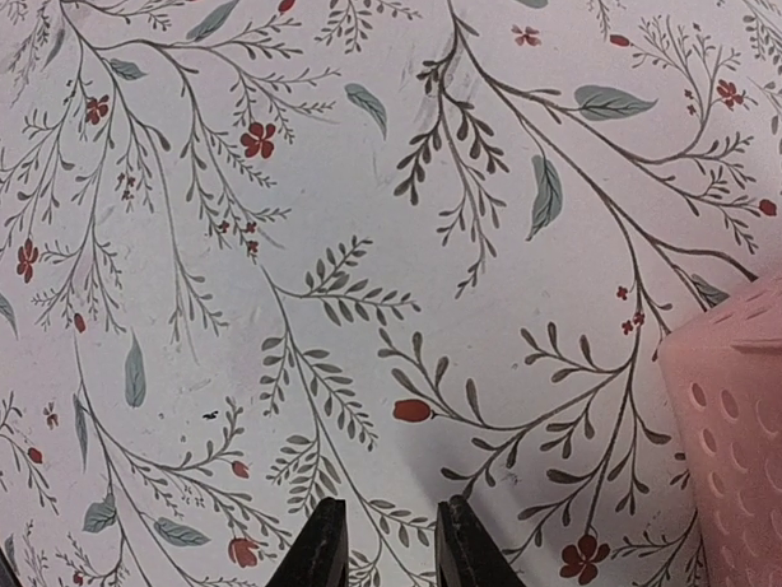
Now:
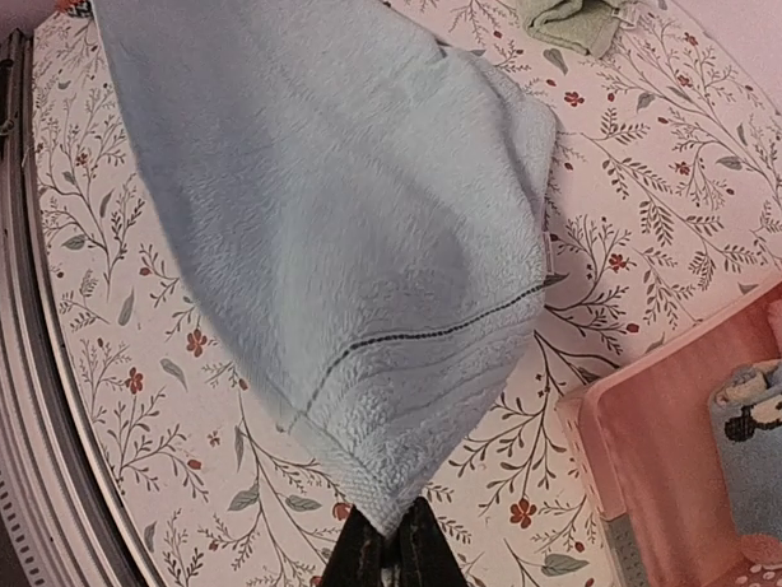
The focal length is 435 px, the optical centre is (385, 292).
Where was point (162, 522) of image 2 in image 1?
[18, 536]
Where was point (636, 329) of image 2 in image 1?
[770, 211]
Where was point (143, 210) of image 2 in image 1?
out of view
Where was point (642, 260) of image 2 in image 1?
[762, 100]
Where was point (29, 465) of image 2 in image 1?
out of view
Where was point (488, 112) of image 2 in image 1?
out of view
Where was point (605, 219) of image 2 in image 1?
[697, 29]
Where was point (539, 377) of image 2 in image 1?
[621, 294]
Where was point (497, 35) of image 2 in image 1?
out of view
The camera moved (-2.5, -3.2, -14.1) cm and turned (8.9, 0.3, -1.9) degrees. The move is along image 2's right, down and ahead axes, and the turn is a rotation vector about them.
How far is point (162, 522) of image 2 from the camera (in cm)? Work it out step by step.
Same point in image 1: (18, 536)
Lens distortion: too large to triangulate
Estimated depth: about 25.9 cm
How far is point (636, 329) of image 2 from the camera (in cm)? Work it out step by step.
Same point in image 1: (770, 211)
Lens distortion: too large to triangulate
Estimated depth: about 26.2 cm
